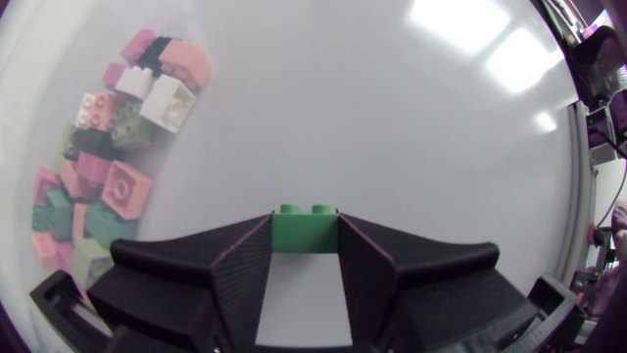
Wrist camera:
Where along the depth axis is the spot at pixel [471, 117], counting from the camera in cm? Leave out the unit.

15.0

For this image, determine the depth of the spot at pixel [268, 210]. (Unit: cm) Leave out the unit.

13.8

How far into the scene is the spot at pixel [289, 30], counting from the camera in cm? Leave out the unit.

16.5

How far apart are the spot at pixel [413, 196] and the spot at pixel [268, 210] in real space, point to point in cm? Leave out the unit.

9.8

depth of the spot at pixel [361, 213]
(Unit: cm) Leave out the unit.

13.7

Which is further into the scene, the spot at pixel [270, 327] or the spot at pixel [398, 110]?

spot at pixel [398, 110]

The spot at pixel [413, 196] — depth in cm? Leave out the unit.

13.9

